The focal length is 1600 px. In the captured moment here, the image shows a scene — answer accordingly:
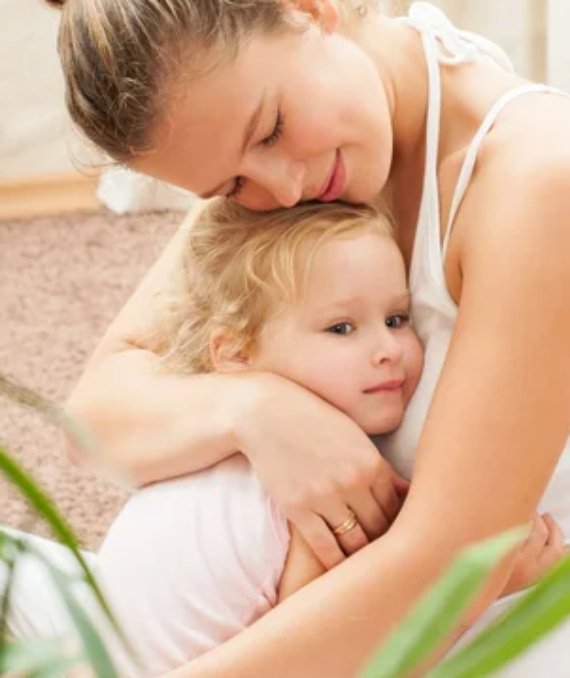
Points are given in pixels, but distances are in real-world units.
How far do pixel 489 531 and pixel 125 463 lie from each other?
0.41 metres

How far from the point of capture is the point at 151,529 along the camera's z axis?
1432mm

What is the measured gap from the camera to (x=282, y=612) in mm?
1245

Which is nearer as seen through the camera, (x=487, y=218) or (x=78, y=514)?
(x=487, y=218)

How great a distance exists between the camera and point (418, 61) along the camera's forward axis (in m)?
1.43

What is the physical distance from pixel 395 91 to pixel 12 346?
1.34 meters

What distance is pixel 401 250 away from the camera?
1.47m

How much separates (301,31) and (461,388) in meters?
0.33

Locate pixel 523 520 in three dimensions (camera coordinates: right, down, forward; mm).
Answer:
(182, 138, 1220)

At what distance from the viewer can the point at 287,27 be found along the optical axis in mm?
1310

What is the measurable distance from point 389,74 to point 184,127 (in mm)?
216

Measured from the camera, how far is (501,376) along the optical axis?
120cm

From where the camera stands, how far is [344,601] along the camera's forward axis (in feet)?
4.01

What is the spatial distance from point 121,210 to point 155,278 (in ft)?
4.90

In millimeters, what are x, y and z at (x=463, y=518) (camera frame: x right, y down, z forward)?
(135, 135, 1207)

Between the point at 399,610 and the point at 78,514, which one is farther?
the point at 78,514

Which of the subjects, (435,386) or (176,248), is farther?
(176,248)

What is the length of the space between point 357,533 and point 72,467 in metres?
1.00

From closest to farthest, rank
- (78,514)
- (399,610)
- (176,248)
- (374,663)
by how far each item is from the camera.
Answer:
(374,663)
(399,610)
(176,248)
(78,514)

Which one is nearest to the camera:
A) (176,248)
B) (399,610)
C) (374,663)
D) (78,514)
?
(374,663)

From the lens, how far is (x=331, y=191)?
4.47 feet

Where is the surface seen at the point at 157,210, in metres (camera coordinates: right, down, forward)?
(-0.25, -0.25, 3.14)

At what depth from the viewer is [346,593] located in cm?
122
